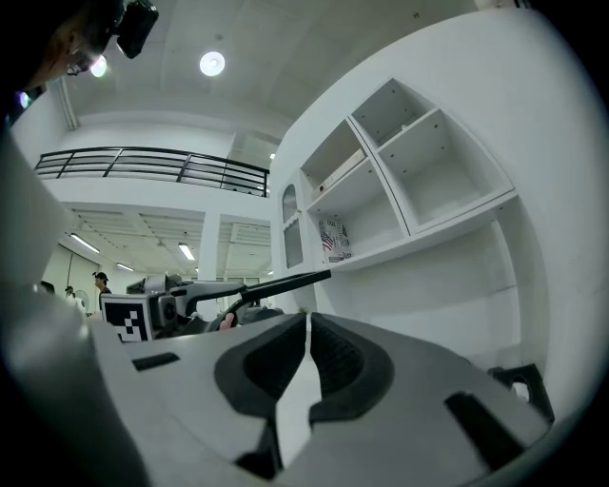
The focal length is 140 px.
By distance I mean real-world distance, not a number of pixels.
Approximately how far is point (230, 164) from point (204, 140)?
1.084 m

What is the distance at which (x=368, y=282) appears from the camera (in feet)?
2.316

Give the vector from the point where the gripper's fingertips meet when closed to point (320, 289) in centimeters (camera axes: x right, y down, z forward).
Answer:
(6.8, 15.1, 49.8)

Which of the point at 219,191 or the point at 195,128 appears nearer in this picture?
the point at 219,191

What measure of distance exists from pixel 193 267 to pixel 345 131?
229.77 inches

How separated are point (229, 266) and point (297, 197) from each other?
4852 millimetres

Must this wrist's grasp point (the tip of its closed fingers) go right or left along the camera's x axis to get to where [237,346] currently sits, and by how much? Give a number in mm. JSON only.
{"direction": "left", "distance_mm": 26}

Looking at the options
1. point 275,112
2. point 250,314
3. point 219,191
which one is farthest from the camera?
point 275,112

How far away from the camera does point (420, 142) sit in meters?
0.354

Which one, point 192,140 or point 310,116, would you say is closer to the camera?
point 310,116

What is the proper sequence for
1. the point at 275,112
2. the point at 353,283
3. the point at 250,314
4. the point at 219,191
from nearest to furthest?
the point at 353,283, the point at 250,314, the point at 219,191, the point at 275,112

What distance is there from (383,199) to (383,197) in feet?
0.034

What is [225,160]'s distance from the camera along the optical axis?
8.432 ft

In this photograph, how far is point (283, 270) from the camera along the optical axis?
0.854m

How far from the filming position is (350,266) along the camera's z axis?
23.04 inches

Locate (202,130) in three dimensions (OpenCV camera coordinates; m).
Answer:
(-2.556, -2.755, 2.540)

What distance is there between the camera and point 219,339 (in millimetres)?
61

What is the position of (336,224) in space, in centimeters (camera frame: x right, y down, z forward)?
(16.7, -10.3, 78.3)

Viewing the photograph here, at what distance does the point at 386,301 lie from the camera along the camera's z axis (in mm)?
612

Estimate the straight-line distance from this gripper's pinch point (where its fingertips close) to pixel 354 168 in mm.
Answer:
544

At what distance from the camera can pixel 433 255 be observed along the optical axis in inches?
18.23

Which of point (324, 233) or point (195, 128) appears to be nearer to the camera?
point (324, 233)

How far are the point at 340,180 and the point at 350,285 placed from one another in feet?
1.704

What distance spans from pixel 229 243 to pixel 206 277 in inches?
74.37

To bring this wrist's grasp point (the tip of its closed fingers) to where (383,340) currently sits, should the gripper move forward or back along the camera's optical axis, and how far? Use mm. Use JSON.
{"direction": "back", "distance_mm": 44}

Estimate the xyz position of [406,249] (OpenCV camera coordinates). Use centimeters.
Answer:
(33.6, 2.4, 42.4)

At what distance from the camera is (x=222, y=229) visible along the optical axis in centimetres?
272.0
